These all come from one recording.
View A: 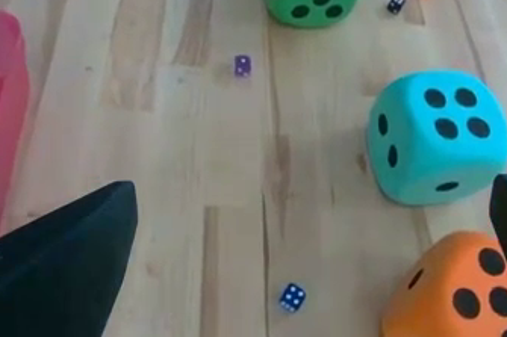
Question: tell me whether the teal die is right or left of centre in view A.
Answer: right

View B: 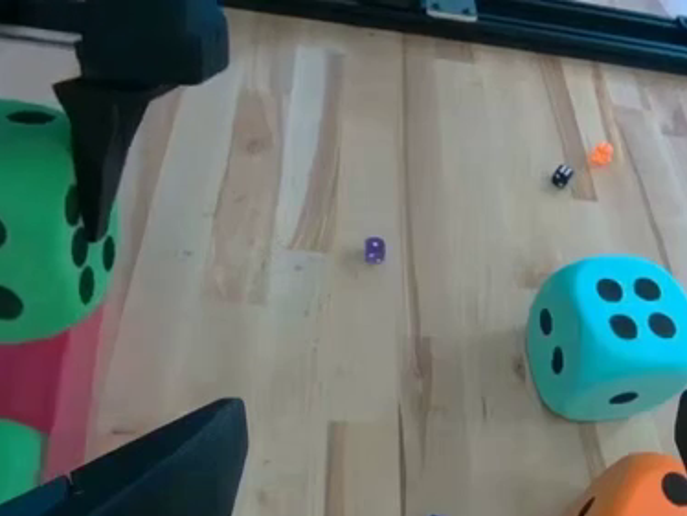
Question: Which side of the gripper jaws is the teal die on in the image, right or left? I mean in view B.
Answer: right

